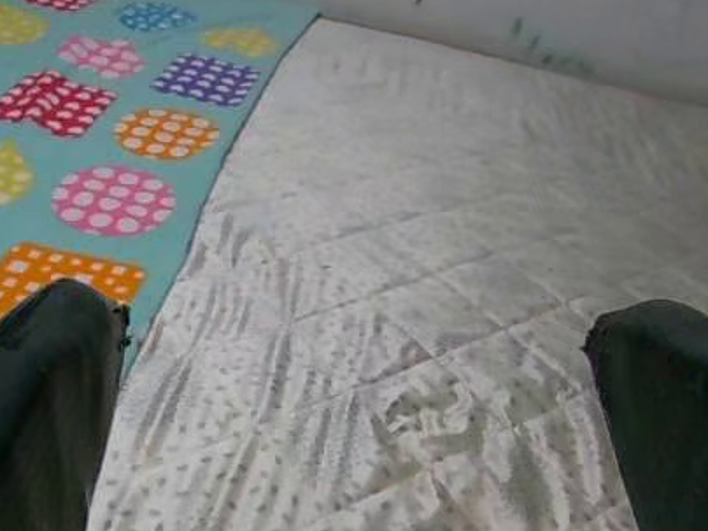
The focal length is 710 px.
Q1. Could you estimate how far the spot at (325, 426) is from the camera (centimeters)? A rough figure will do. Number only.
A1. 56

Q2. Could you estimate how far the spot at (249, 391) is from the camera (centimeters)? A rough figure will do. Number only.
A2. 57

Q3. Could you estimate how far the spot at (218, 225) is from the camera (centimeters)? A rough figure will do. Number only.
A3. 75

Q4. Could you estimate how far the spot at (41, 42) is from the camera (centimeters)? A rough figure will do. Number only.
A4. 99

